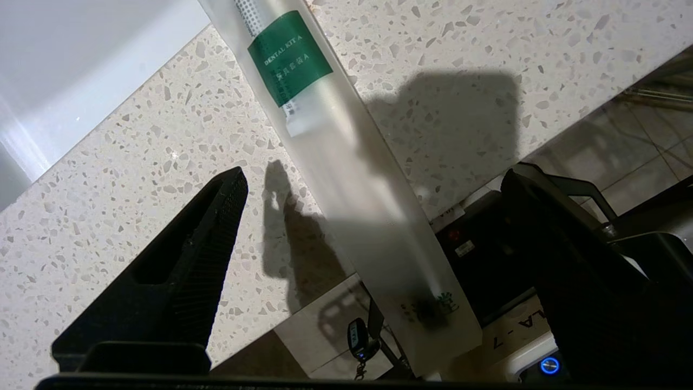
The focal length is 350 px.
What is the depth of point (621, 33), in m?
0.134
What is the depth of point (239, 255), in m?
0.172
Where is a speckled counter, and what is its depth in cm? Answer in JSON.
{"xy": [108, 206], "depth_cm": 18.0}
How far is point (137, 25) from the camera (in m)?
0.309
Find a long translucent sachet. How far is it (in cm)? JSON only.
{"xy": [346, 162], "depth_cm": 14.7}
